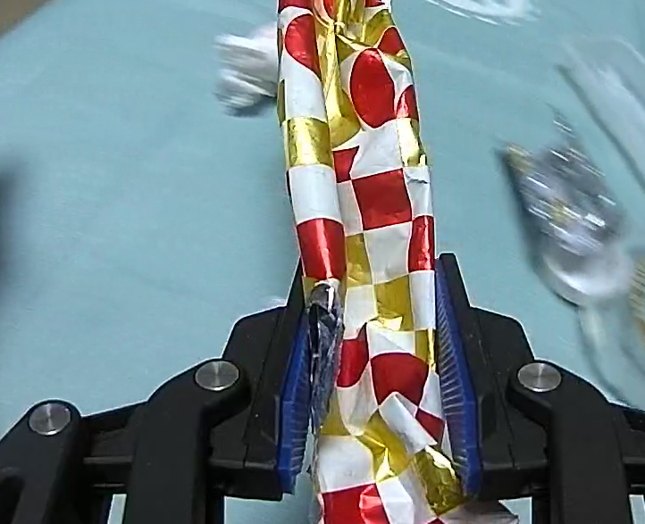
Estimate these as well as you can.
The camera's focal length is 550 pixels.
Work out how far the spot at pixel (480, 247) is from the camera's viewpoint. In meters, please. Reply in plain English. Estimated at 0.23 m.
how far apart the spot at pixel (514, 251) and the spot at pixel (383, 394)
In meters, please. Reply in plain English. About 0.15 m.
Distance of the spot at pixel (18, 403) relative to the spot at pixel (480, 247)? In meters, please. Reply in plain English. approx 0.20 m
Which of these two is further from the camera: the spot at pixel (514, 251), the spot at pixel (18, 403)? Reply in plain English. The spot at pixel (514, 251) lies farther out.
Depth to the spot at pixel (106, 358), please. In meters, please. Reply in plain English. 0.19 m or so.
